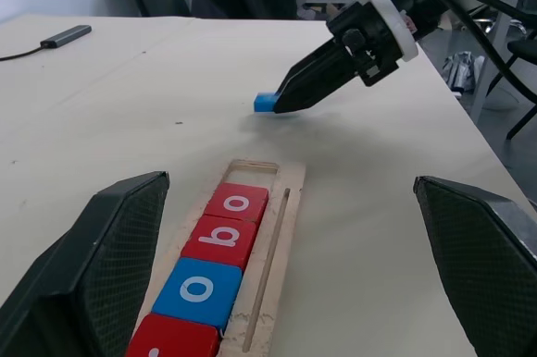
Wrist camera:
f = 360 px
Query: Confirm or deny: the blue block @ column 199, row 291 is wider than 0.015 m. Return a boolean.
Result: true
